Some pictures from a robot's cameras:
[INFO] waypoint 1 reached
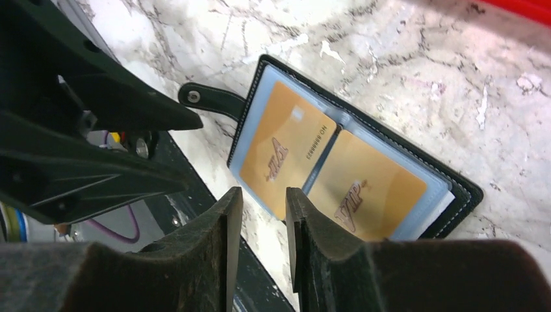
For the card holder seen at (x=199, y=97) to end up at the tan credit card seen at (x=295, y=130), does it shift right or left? right
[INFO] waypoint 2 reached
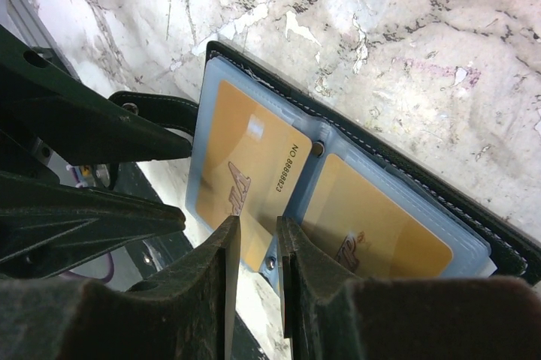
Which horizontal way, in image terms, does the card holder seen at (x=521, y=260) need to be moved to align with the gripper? left
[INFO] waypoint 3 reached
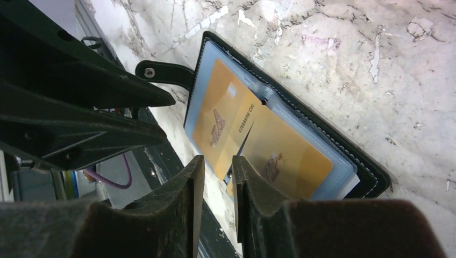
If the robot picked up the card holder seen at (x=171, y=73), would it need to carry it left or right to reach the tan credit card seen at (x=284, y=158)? right
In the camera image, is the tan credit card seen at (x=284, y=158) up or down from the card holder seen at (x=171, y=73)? down
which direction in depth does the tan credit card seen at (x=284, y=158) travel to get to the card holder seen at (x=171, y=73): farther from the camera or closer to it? farther
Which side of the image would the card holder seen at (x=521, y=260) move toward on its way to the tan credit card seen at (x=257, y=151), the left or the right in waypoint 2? left
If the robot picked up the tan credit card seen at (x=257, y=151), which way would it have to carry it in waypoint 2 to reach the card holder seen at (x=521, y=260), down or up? down
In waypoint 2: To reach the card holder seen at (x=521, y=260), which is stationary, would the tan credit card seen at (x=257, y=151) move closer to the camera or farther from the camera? closer
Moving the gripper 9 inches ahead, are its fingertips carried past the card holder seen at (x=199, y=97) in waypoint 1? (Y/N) Y
